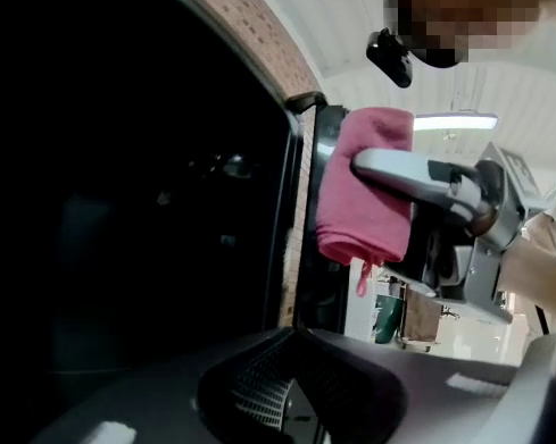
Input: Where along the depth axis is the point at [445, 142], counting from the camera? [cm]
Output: 178 cm
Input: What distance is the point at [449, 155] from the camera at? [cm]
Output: 193 cm
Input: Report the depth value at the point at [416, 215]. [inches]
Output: 5 in
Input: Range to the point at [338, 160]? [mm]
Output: 137 mm
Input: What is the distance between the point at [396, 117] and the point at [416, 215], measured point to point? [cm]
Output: 10 cm
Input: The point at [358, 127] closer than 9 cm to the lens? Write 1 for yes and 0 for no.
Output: 0
